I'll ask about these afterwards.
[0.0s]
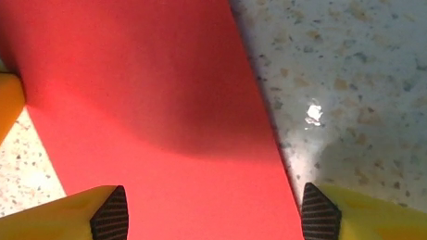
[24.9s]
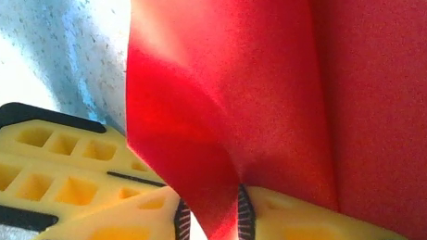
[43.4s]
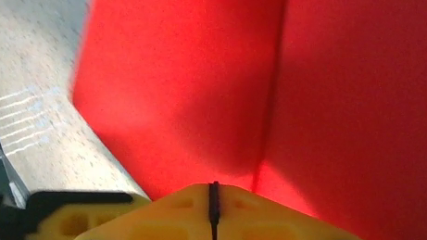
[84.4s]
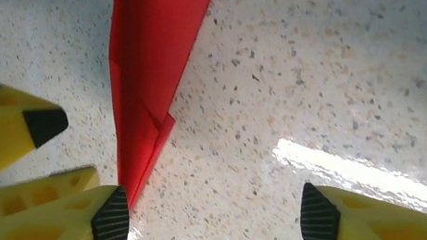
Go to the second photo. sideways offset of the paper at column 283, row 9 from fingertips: Right 12 mm.
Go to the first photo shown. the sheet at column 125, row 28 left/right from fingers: Left 26 mm.
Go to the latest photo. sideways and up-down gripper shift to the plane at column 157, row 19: Left 29 mm; up 12 mm.
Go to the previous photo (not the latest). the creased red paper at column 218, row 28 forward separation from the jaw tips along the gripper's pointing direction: 10 mm.
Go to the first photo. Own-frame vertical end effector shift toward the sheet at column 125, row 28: Up.
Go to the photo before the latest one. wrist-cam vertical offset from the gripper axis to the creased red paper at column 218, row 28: Up 44 mm.
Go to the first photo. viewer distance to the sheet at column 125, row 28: 106 mm.
